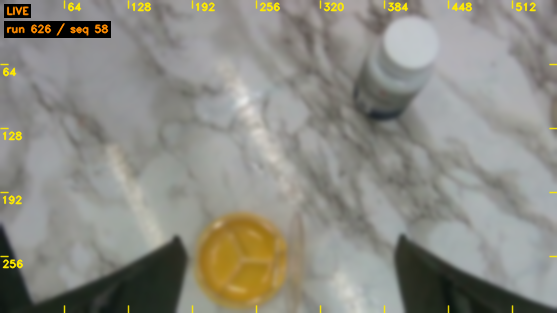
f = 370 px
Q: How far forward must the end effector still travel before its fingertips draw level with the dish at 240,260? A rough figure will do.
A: 0.08 meters
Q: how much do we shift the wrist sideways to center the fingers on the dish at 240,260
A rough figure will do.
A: Left 0.05 meters
